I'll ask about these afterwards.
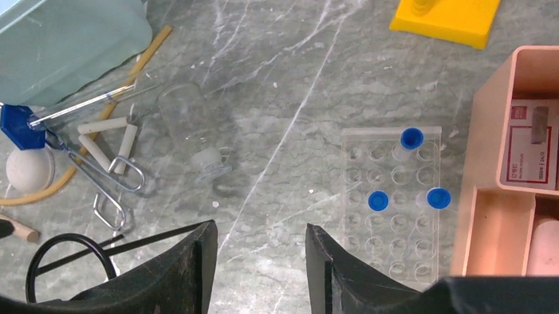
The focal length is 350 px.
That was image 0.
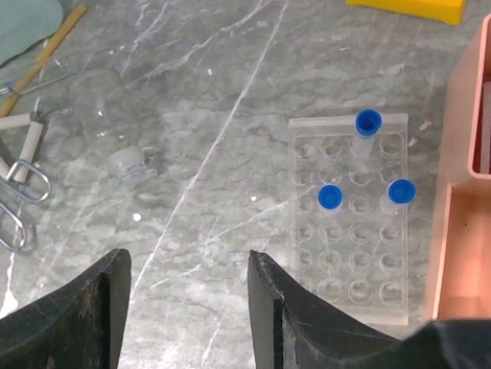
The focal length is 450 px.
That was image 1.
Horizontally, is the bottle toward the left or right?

left

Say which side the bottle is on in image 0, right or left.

left

